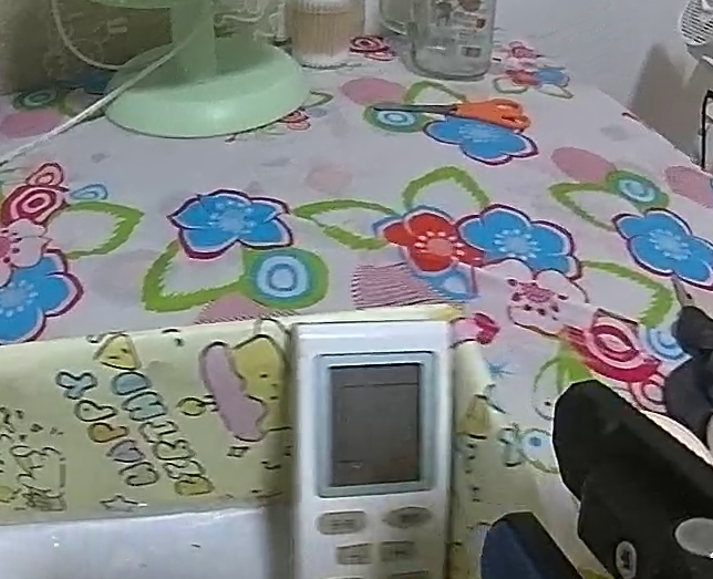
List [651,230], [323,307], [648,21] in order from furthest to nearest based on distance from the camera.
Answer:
[648,21] → [651,230] → [323,307]

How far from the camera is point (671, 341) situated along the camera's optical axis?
1.140 feet

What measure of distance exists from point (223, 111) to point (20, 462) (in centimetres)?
34.8

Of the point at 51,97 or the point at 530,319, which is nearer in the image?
the point at 530,319

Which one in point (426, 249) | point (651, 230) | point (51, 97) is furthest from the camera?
point (51, 97)

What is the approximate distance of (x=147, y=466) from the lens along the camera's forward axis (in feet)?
0.700

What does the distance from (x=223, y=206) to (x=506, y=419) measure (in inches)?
10.78

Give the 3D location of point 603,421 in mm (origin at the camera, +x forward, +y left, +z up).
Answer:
(94, -37, -18)

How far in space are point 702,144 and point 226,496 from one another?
31.14 inches

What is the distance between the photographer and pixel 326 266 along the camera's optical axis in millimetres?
373

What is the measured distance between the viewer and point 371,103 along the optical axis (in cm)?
54.1

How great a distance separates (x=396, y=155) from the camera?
0.477m

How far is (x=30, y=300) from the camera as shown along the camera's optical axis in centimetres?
34.2

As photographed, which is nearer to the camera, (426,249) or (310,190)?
(426,249)

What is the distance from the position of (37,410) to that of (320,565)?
9.8cm

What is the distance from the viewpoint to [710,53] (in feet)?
2.344

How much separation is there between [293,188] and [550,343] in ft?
0.636

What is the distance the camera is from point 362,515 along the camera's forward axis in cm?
18.3

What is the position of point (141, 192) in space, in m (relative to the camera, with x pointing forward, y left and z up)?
(0.430, 0.140, 0.065)

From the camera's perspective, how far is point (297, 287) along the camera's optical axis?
360mm

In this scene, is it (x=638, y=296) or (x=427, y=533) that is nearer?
(x=427, y=533)

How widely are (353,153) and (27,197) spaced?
9.01 inches

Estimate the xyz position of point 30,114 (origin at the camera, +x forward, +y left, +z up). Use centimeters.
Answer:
(51.9, 27.2, 15.4)
